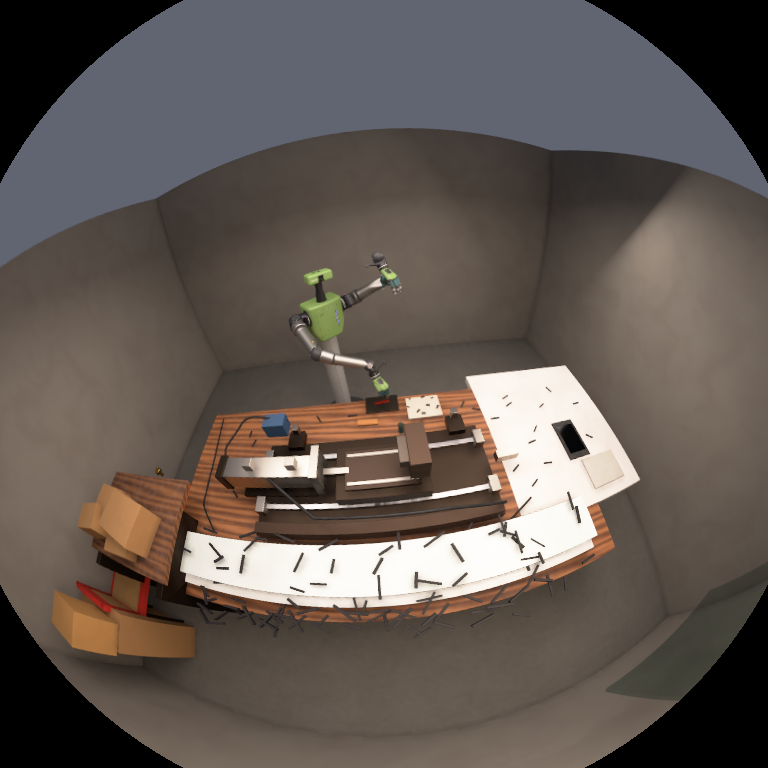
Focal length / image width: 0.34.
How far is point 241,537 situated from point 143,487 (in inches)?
31.18

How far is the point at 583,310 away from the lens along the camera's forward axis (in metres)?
2.179

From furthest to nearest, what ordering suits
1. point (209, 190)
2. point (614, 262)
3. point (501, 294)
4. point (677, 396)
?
1. point (501, 294)
2. point (209, 190)
3. point (614, 262)
4. point (677, 396)

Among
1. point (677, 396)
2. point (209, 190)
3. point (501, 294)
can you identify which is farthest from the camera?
point (501, 294)

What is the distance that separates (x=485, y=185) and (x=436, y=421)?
2576 mm

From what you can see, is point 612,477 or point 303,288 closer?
point 612,477

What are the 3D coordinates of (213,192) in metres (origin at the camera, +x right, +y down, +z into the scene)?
(-1.864, -2.094, 1.874)

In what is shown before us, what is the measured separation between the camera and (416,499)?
1170 mm

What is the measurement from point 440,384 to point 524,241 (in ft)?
6.904

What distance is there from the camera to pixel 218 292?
2.702m

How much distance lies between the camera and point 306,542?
1.097 m

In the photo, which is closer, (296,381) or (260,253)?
(260,253)

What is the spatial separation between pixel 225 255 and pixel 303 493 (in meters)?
2.781

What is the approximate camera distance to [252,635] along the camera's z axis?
3.649 ft

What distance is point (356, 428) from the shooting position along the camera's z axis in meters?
1.627

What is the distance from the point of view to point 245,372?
3449 millimetres

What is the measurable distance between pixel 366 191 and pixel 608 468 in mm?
3132

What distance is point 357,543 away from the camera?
109.2cm

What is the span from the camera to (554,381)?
70.10 inches

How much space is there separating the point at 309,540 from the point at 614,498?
8.596 feet

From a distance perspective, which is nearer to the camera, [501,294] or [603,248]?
[603,248]

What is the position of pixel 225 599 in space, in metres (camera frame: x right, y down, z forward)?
(-0.799, 1.087, 0.821)

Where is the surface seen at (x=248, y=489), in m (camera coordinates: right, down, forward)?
(-0.768, 0.598, 1.260)
